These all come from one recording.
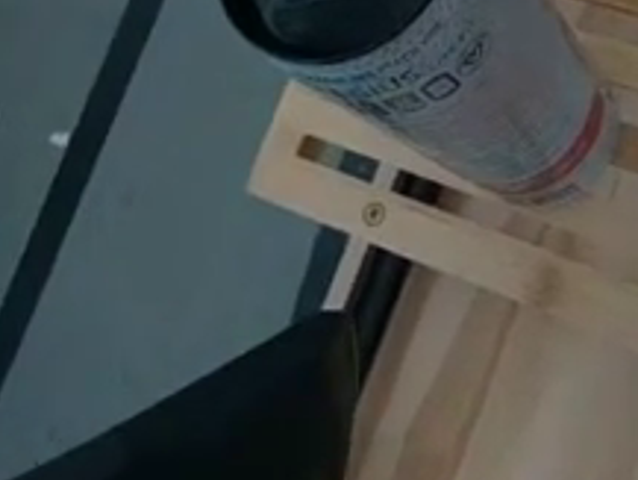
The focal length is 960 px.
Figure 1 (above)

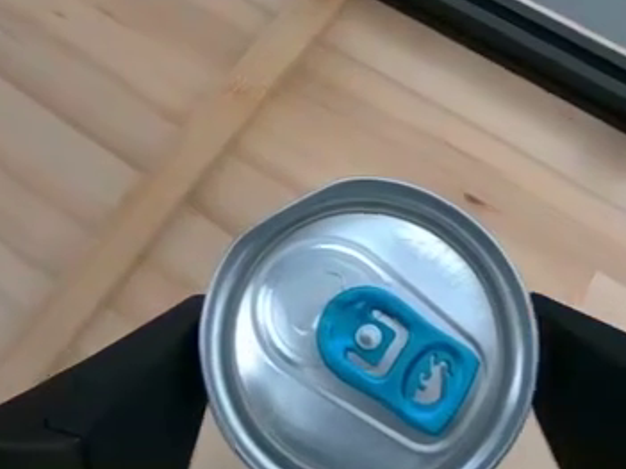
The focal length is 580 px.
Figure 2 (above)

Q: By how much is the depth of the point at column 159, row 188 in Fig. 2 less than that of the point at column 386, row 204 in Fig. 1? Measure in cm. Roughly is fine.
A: 12 centimeters
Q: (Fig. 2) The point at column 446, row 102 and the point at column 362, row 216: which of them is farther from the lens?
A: The point at column 446, row 102
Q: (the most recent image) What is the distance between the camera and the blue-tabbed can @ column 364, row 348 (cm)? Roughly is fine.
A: Approximately 9 centimeters
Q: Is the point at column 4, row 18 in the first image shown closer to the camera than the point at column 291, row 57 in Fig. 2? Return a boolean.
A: False
